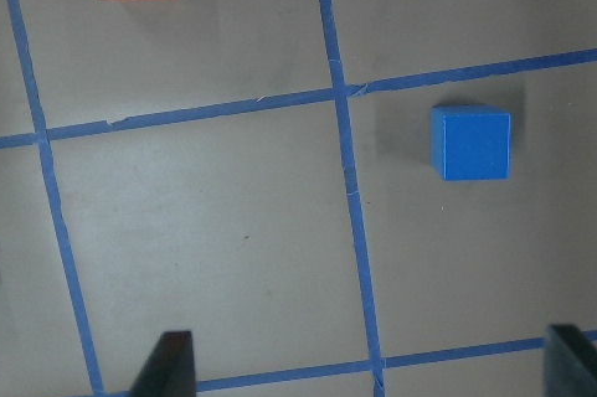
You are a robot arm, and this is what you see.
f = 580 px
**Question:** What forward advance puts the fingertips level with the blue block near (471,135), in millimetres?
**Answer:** 263 mm.

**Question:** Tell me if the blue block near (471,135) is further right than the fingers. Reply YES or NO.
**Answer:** YES.

